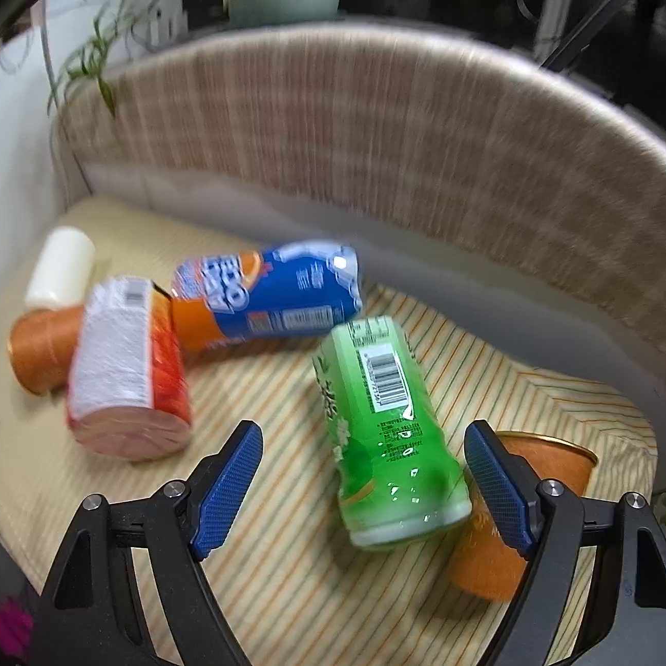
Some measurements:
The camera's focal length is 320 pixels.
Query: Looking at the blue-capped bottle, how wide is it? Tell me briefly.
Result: No blue-capped bottle in view, so I can't say.
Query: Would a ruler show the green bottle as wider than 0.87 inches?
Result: yes
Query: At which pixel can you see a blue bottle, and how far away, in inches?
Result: 273,297, 7.0 inches
